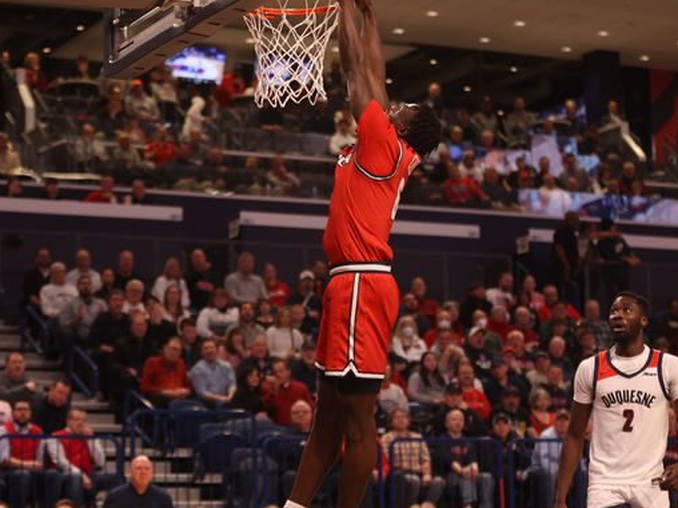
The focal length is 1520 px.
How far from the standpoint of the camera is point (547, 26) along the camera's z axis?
1208 inches

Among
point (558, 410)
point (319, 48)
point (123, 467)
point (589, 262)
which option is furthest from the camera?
point (589, 262)

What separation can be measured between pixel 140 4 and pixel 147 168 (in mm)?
13824

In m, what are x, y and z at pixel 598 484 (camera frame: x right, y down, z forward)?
(1.66, 1.47, 9.73)

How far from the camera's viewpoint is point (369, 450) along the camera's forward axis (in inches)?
295

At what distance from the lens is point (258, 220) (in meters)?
24.2

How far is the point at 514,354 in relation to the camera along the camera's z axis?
20.5 metres

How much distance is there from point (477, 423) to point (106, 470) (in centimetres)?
425

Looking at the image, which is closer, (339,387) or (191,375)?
(339,387)

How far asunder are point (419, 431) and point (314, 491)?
1017 centimetres

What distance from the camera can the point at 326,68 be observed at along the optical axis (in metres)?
27.4

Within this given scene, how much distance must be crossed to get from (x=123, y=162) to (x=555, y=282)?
728 cm

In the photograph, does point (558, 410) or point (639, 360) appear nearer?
point (639, 360)

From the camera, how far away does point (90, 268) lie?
21339 millimetres

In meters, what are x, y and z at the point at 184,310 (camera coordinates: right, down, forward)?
(-2.06, 0.75, 20.33)

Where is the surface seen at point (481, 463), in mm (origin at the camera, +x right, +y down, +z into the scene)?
(1584, 2335, 16994)

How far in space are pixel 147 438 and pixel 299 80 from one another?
8.68 meters

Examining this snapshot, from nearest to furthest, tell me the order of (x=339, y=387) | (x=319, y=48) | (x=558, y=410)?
(x=339, y=387) < (x=319, y=48) < (x=558, y=410)

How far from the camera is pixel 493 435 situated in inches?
687

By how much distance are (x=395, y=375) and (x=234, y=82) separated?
9.63 meters

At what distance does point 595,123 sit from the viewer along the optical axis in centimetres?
3289

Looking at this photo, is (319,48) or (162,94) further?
(162,94)

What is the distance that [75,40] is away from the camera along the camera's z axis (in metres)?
30.5
